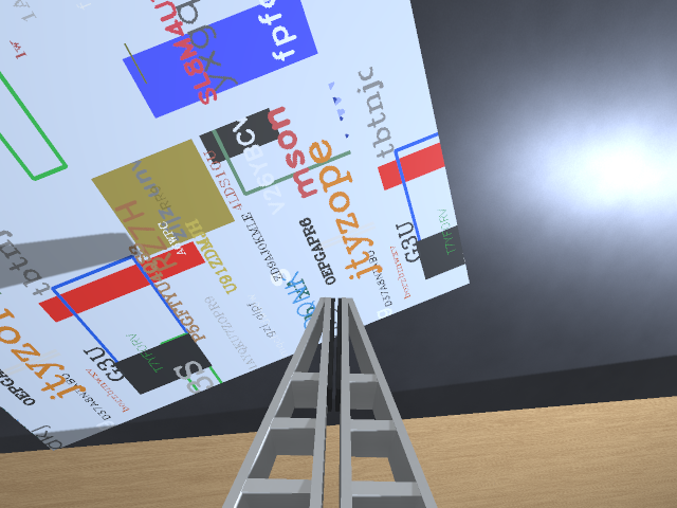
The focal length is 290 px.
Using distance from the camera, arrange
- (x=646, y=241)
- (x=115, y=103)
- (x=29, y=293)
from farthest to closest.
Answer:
(x=646, y=241), (x=29, y=293), (x=115, y=103)

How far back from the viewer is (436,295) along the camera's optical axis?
0.192 m

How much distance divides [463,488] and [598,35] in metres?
2.123

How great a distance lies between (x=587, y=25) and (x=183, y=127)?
208mm

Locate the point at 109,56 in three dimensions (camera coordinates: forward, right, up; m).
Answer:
(0.124, -0.098, 0.085)

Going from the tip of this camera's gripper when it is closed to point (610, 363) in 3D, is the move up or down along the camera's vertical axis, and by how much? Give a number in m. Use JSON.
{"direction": "down", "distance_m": 0.072}

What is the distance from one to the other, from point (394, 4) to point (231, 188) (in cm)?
11.5

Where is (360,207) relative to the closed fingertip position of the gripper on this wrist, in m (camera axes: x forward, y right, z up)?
(0.063, 0.013, 0.045)

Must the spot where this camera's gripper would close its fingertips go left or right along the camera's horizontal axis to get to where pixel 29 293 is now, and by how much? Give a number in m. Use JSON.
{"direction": "left", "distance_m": 0.164}

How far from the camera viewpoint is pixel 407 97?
5.78 inches

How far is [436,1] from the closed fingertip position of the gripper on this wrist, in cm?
14.8

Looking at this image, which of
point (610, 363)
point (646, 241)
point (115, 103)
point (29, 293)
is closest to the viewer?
point (115, 103)

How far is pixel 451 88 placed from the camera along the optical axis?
0.148 meters

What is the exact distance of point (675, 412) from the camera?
165.4 cm

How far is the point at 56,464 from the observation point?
115.7 centimetres

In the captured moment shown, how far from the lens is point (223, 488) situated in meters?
1.342

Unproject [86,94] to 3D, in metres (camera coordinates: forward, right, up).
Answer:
(0.128, -0.111, 0.070)

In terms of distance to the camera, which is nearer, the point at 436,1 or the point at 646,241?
the point at 436,1

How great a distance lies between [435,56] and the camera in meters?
0.142

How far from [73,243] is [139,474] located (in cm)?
161.5

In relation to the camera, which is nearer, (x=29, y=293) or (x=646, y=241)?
(x=29, y=293)

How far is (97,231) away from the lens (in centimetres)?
14.8

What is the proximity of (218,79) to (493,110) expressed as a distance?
0.140 m

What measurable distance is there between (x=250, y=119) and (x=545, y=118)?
6.28 inches

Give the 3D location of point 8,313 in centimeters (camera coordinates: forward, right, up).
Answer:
(15.6, -17.8, -3.2)

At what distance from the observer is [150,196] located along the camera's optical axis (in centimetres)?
14.6
